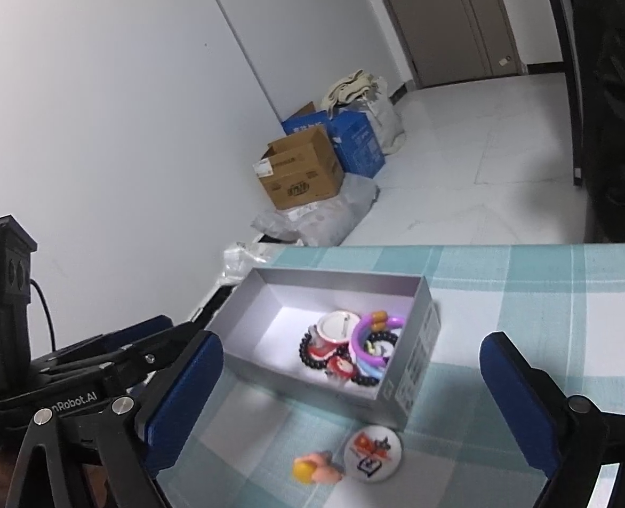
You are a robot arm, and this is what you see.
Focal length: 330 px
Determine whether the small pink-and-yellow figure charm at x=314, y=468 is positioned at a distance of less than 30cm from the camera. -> Yes
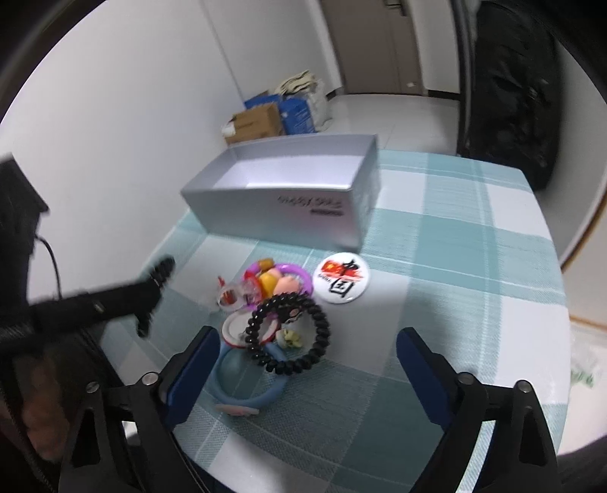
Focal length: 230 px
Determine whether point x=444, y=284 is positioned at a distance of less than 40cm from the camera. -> Yes
